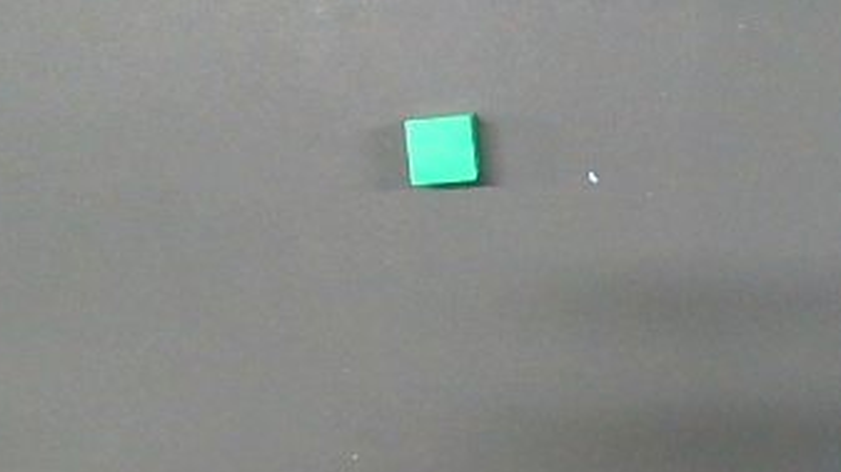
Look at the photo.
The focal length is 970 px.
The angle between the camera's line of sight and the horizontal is 79 degrees.
